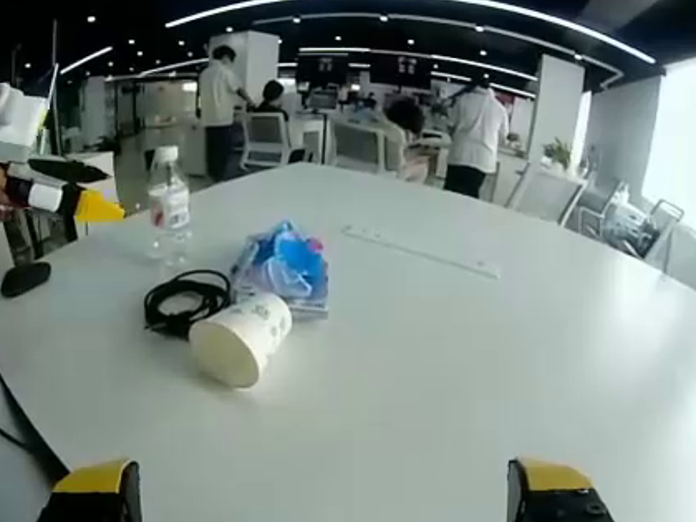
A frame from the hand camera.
Starting at the camera, which would the arm touch after the longer straight move, the bottle at <169, 189> or the cup?
Answer:
the bottle
Within the frame, could more equal-width items be lined up side by side to the left of the cup than to its right?
Answer:
no
If pixel rows were numbered from the bottom of the photo upward, which of the bottle at <169, 189> or the cup would sit on a higher-numbered row?
Answer:
the bottle
With focus locked on the bottle at <169, 189>, does the cup sit behind the focus or in front of the focus?
Answer:
in front of the focus
